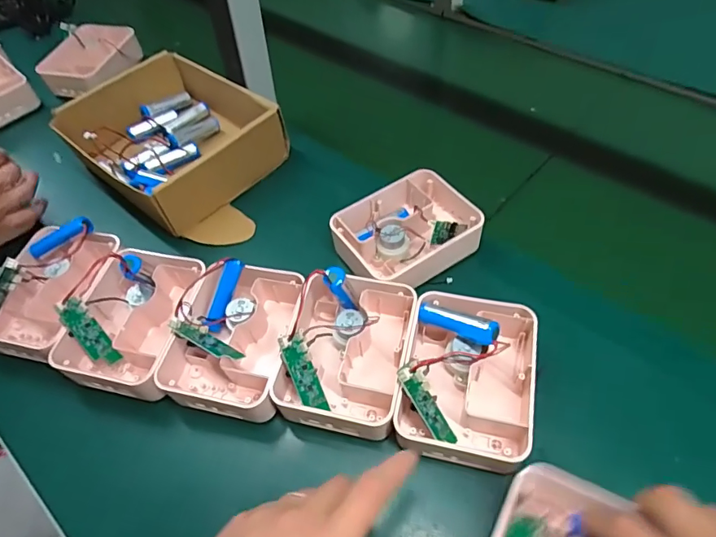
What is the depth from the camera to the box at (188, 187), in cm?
56.9
